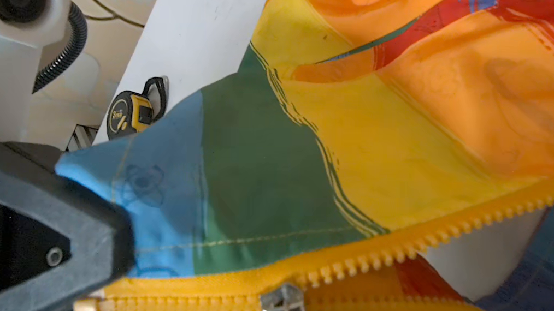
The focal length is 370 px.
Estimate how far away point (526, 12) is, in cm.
17.0
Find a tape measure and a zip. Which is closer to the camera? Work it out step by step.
Tape measure: pixel (133, 112), depth ≈ 42.6 cm
Zip: pixel (202, 299), depth ≈ 10.3 cm
Comparison: 10.3 < 42.6
Closer to the camera: zip
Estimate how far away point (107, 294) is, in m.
0.108
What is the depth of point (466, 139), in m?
0.168
